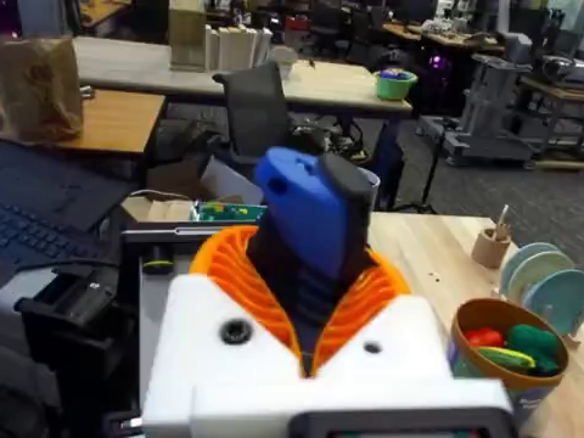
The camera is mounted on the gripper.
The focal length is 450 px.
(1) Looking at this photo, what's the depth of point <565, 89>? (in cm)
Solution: 391.0 cm
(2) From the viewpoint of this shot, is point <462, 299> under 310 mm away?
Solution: No
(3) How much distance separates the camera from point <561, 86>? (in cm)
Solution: 395.5 cm
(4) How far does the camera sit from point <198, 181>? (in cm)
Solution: 134.1 cm
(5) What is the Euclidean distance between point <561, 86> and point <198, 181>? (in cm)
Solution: 392.1 cm
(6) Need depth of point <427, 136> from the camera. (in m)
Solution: 4.483 m
